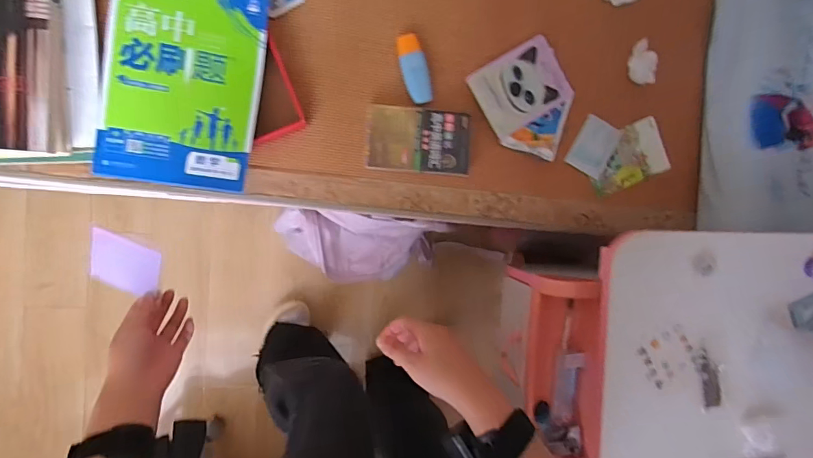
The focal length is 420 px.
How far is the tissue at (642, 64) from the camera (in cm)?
73.6
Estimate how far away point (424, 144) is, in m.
0.681
